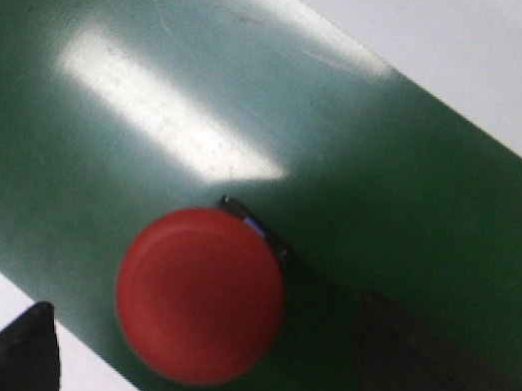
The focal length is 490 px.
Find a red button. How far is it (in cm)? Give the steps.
Position in the image: (200, 298)
Edges: (199, 209), (199, 384)
Size in pixels = 384 − 209 = 175 px
Physical size ≈ 4.4 cm
Distance = focal length × physical size ÷ size in pixels = 490 × 4.4 ÷ 175 = 12.3 cm
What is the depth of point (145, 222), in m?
0.18
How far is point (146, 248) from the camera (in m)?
0.13
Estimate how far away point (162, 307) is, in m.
0.12
